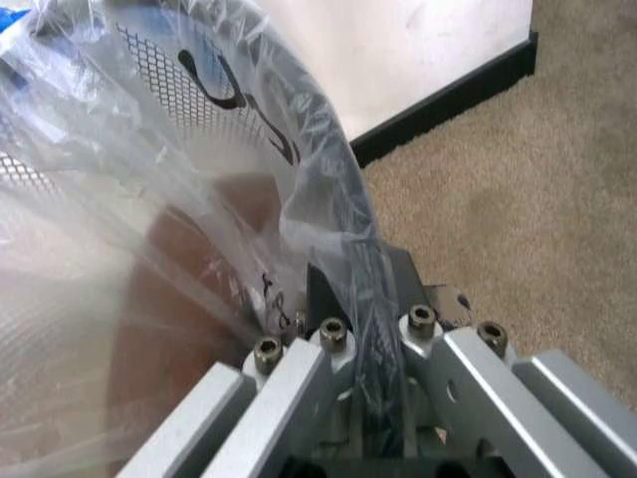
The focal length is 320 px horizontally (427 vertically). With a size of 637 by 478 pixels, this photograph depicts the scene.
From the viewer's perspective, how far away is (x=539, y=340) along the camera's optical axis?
37.8 centimetres

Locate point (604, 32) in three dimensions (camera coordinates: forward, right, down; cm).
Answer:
(52.4, 47.3, -25.6)

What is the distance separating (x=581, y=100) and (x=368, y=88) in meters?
0.324

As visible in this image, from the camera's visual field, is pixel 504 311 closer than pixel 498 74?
Yes

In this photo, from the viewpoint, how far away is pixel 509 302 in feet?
1.349

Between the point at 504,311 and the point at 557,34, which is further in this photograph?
the point at 557,34

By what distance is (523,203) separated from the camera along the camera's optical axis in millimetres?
453

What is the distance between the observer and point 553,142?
47.4cm

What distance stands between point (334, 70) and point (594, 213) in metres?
0.374

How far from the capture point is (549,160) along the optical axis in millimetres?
464

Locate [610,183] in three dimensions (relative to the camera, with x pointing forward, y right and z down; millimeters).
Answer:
(418, 386, -56)

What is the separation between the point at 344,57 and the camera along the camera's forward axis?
0.466m

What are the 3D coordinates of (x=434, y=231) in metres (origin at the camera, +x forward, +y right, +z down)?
(0.491, 0.180, -0.011)

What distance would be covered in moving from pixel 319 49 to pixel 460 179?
26.3 cm

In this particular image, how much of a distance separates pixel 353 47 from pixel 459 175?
0.733 ft

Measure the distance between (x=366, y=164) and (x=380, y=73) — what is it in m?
0.131

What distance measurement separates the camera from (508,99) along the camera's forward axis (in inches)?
21.24

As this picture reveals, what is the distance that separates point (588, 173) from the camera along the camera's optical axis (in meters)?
0.434

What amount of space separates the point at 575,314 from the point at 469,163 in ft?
0.721

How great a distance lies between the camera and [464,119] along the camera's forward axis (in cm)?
55.6
